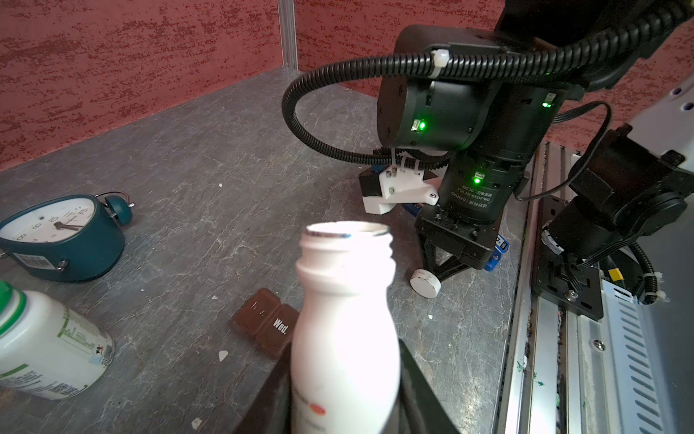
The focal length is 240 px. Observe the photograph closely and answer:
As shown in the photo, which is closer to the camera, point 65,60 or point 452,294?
point 452,294

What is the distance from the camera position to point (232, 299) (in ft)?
0.89

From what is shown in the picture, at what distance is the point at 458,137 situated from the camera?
0.550ft

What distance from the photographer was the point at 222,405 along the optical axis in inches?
8.22

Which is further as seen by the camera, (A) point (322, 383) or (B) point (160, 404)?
(B) point (160, 404)

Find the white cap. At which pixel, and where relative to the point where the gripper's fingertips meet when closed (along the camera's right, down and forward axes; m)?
[425, 284], offset (0.093, 0.022, 0.183)

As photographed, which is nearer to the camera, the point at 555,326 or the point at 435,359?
the point at 435,359

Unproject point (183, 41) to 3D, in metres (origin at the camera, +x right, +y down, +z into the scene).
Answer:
(-0.349, -0.351, 0.527)

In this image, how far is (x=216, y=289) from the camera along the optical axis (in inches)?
10.86

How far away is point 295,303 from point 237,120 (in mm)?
414

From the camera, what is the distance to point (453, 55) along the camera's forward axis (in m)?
0.13

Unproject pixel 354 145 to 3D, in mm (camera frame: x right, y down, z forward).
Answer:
(20, -129, 489)

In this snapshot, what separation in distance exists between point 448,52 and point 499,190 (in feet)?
0.36

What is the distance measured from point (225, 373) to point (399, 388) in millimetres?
213

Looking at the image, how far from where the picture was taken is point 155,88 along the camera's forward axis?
1.708 feet

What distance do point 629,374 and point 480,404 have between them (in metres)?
0.16

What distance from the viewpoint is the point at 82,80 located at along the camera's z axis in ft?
1.39

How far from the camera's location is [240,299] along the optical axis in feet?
0.89
